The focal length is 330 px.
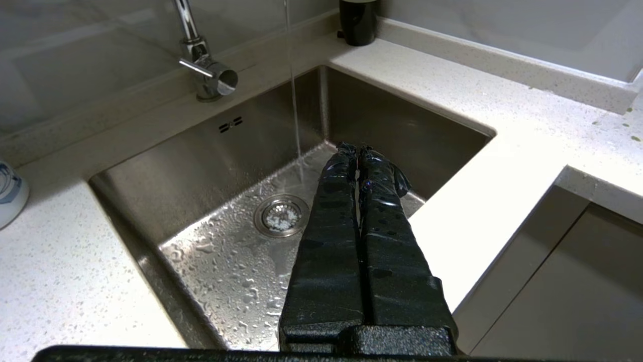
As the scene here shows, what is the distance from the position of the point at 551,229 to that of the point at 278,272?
46.1 centimetres

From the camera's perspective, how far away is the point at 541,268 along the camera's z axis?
23.24 inches

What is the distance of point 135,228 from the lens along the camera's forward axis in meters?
0.570

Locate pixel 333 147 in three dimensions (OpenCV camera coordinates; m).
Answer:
(0.028, -0.101, 0.823)

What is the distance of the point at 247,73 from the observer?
67.7 cm

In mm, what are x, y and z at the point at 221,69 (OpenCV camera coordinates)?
(-164, -193, 535)

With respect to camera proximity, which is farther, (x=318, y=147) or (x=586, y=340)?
(x=318, y=147)

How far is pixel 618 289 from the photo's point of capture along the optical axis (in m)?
0.505

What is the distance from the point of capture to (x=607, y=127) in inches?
19.49

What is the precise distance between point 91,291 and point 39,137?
314 mm

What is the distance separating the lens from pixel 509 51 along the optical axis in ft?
1.947

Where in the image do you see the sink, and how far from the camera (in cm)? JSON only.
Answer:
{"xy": [210, 166], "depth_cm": 63.5}

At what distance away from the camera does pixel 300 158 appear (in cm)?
78.9

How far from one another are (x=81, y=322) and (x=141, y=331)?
6.7cm

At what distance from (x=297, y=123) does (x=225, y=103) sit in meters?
0.177

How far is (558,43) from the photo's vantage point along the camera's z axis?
536 mm

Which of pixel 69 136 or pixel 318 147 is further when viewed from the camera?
pixel 318 147

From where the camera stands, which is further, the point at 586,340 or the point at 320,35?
the point at 320,35
